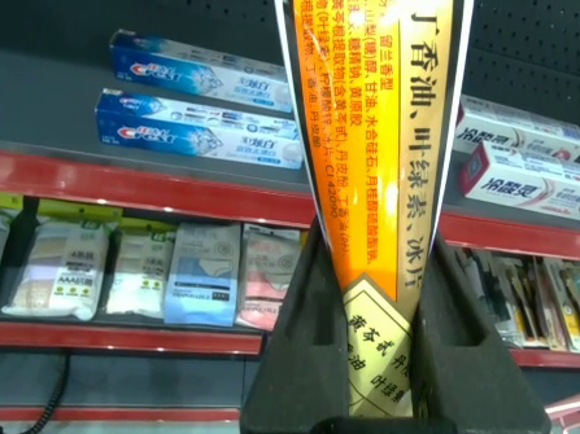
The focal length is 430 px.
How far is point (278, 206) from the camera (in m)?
0.446
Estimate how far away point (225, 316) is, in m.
0.749
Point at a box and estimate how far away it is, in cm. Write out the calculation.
Pixel: (515, 179)
Edges: (535, 210), (546, 157)
Apparent span = sqrt((546 - 535)^2 + (210 - 157)^2) = 54 px
True span: about 6.6 cm
Distance = focal length * true span / apparent span = 430 * 6.6 / 54 = 52.6 cm
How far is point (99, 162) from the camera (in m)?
0.404
